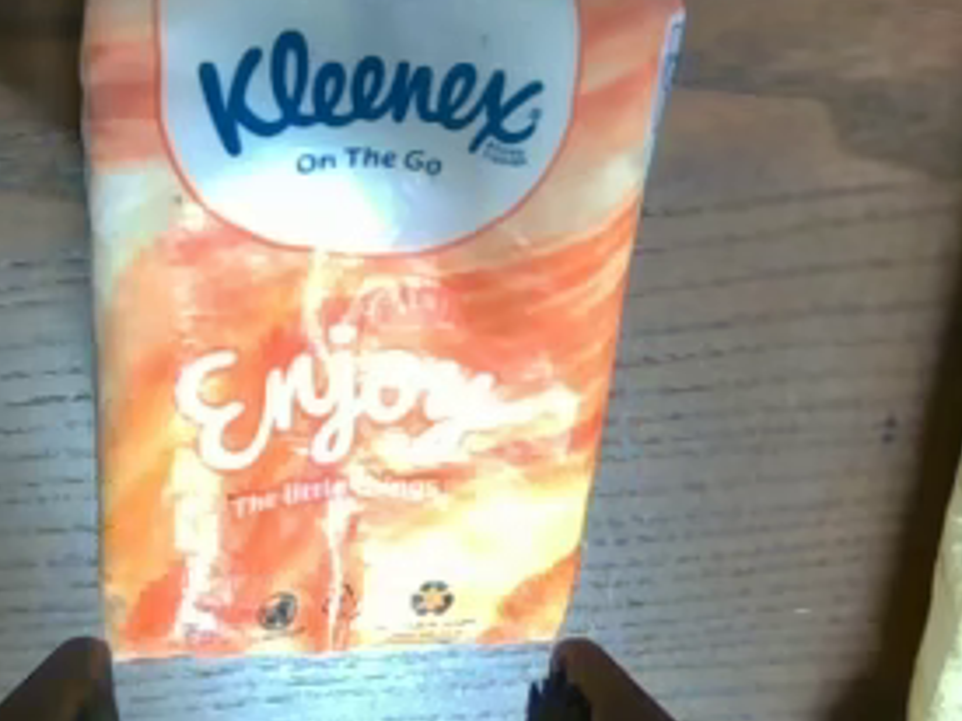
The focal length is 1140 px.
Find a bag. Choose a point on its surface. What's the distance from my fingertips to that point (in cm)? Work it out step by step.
Where the fingertips would meet: pixel (305, 705), depth ≈ 9.5 cm
Bag: pixel (372, 113), depth ≈ 9.9 cm
Ahead = object depth - fingertip depth = 9.9 - 9.5 = 0.4 cm
Right of the fingertips ≈ 0.6 cm
Down from the fingertips ≈ -5.0 cm
Total distance = √(ahead² + right² + down²) = √(0.4² + 0.6² + (-5.0)²) = 5.1 cm
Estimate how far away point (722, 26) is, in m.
0.126
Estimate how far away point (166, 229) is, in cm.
10.1
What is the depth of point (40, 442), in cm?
14.4
